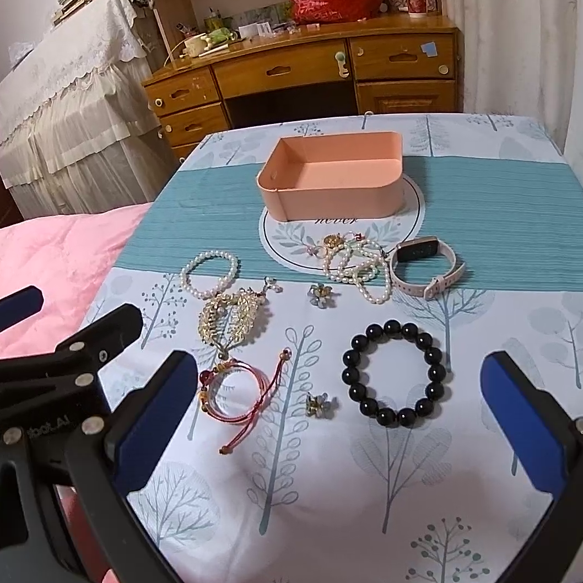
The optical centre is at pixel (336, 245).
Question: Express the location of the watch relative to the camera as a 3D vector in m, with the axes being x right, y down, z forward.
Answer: (0.088, -0.008, 0.329)

